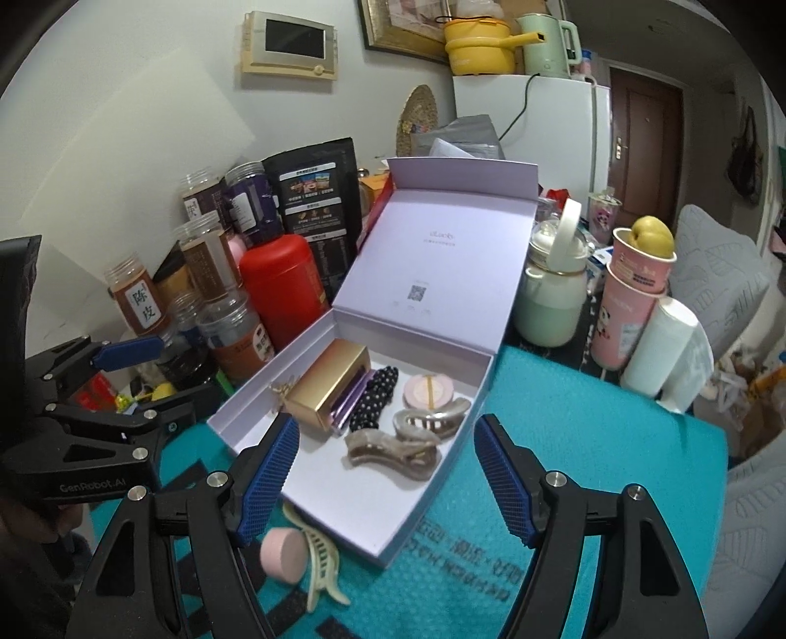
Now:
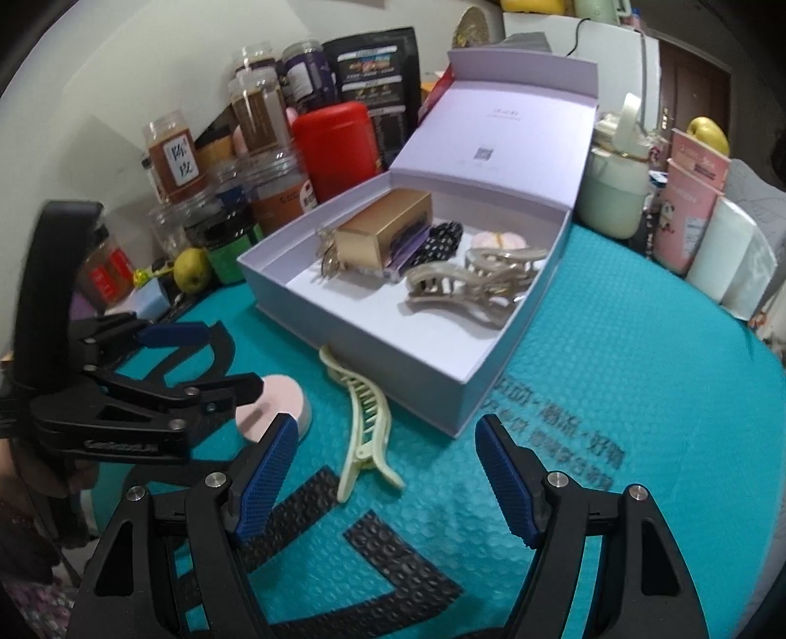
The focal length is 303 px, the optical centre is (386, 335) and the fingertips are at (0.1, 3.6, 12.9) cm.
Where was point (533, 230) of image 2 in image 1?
[462, 372]
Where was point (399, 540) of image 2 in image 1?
[351, 633]
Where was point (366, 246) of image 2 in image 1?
[310, 413]
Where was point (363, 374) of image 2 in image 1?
[316, 528]
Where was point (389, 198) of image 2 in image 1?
[330, 353]
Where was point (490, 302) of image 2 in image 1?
[412, 463]
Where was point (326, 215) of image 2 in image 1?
[276, 370]
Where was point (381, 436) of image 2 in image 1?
[331, 572]
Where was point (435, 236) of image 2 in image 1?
[370, 390]
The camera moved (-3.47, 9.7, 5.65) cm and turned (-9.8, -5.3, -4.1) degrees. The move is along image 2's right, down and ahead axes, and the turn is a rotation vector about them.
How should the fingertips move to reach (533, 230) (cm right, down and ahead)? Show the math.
Match in image 1: (462, 372)
Lens distortion: too large to triangulate
Estimated depth ≈ 27.1 cm
Right of the camera ≈ 15.1 cm
Down from the camera ≈ -10.7 cm
Offset = (right, down, depth) − fingertips = (15.1, -10.7, 27.1) − (0.1, 3.6, 12.9) = (15.0, -14.3, 14.2) cm
Between the fingers? no
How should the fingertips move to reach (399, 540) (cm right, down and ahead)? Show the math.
Match in image 1: (351, 633)
Lens distortion: too large to triangulate
Estimated depth ≈ 13.5 cm
Right of the camera ≈ 0.7 cm
Down from the camera ≈ 10.9 cm
Offset = (right, down, depth) − fingertips = (0.7, 10.9, 13.5) − (0.1, 3.6, 12.9) = (0.6, 7.3, 0.6) cm
Between the fingers? no
